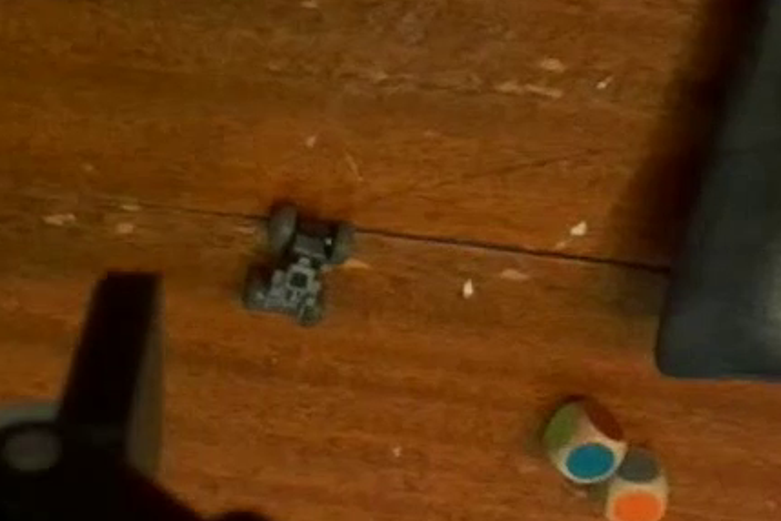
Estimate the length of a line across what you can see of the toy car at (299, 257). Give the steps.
Physical span: about 3.3 cm
Endpoints: (279, 314), (314, 218)
Span in the image = sqrt((314 - 279)^2 + (314 - 218)^2) = 102 px
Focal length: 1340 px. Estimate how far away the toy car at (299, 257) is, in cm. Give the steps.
Distance from the camera = focal length * physical span / span in the image = 1340 * 3.3 / 102 = 43.4 cm
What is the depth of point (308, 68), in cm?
38.9
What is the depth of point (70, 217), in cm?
42.0
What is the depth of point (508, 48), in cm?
38.2
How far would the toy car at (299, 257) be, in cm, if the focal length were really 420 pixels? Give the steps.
Distance from the camera = focal length * physical span / span in the image = 420 * 3.3 / 102 = 13.6 cm
